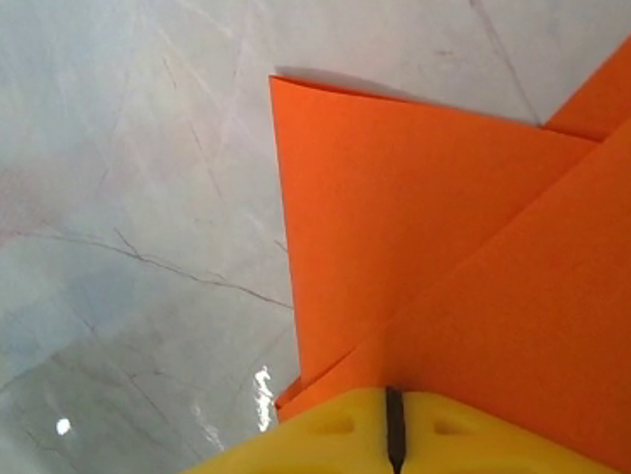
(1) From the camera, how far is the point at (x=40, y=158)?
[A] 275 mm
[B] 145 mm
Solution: [B] 145 mm
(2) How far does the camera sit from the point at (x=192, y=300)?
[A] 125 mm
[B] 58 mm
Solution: [A] 125 mm
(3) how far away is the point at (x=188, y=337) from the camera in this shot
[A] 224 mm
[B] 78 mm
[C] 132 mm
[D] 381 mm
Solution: [C] 132 mm
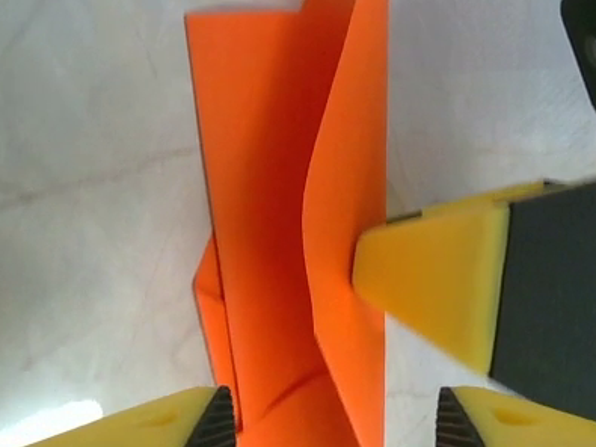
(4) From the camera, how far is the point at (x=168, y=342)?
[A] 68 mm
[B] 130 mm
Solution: [B] 130 mm
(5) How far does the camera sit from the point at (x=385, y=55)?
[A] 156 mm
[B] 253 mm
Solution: [A] 156 mm
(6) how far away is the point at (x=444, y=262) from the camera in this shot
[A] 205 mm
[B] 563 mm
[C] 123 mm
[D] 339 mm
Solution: [C] 123 mm
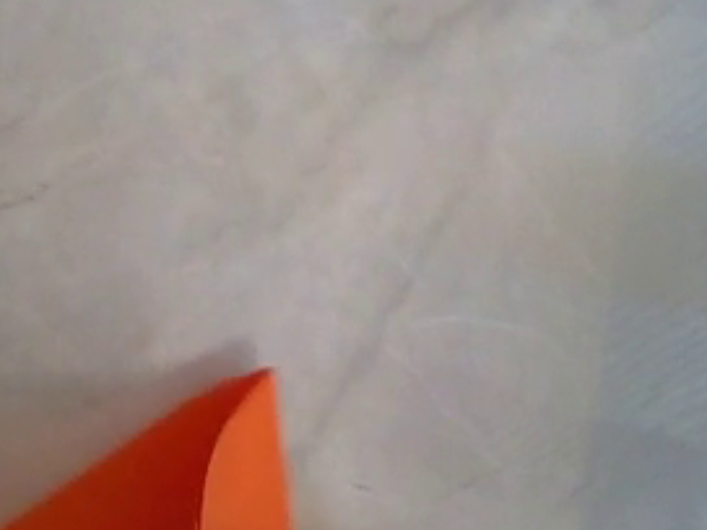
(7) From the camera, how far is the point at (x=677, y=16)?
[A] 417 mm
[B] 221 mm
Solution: [B] 221 mm
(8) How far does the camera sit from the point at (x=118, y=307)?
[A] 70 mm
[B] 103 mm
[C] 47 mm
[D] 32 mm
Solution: [B] 103 mm
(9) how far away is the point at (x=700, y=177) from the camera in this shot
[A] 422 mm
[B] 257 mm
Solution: [B] 257 mm
